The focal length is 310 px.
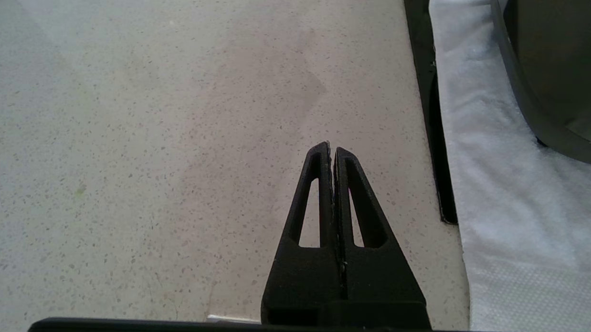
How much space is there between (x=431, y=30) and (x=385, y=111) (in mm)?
181

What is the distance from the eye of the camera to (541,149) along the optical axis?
12.84 inches

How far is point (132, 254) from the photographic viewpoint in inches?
10.92

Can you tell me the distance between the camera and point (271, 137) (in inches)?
13.73

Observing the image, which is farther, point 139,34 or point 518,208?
point 139,34

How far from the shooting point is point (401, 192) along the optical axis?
1.039 feet

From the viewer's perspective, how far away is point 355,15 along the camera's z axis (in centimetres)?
48.1

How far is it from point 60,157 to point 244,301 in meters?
0.250

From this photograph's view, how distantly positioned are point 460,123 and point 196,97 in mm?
314

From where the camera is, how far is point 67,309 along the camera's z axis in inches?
9.96

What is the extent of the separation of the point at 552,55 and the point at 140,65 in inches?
18.74

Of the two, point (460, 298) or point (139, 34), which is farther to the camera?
point (139, 34)

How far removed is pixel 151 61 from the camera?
0.407m

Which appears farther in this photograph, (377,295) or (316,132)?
(316,132)

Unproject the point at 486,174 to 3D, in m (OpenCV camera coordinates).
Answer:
(0.199, 0.009, 0.318)

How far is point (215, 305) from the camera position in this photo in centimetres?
25.8

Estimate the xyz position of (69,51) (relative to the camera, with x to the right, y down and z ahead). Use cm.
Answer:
(-30.3, -15.4, 41.3)

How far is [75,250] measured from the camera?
0.278m

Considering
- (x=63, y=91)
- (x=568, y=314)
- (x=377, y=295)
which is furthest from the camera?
(x=63, y=91)

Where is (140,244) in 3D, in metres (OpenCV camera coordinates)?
(-0.142, 0.072, 0.282)

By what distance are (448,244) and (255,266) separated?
183mm

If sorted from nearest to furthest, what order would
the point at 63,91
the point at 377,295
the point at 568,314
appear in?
the point at 377,295 < the point at 568,314 < the point at 63,91

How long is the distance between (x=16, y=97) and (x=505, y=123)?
57.6cm
